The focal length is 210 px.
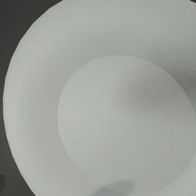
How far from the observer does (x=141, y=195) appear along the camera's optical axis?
0.150 metres

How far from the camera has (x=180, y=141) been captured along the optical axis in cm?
12.9

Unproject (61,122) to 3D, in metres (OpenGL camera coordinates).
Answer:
(-0.027, -0.018, -0.164)

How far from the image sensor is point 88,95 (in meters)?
0.149

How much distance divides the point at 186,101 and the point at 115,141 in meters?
0.057

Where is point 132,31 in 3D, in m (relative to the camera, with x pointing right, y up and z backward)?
(0.020, 0.039, -0.119)

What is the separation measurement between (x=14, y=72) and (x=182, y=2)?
119mm

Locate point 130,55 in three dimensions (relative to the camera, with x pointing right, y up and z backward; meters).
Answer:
(0.021, 0.027, -0.129)

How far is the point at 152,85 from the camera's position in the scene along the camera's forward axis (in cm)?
12.8

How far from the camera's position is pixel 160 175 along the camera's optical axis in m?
0.140

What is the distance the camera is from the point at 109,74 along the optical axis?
0.138 m

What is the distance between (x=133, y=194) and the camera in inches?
6.00

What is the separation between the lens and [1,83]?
18.4 cm

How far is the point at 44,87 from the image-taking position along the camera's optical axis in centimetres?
15.6
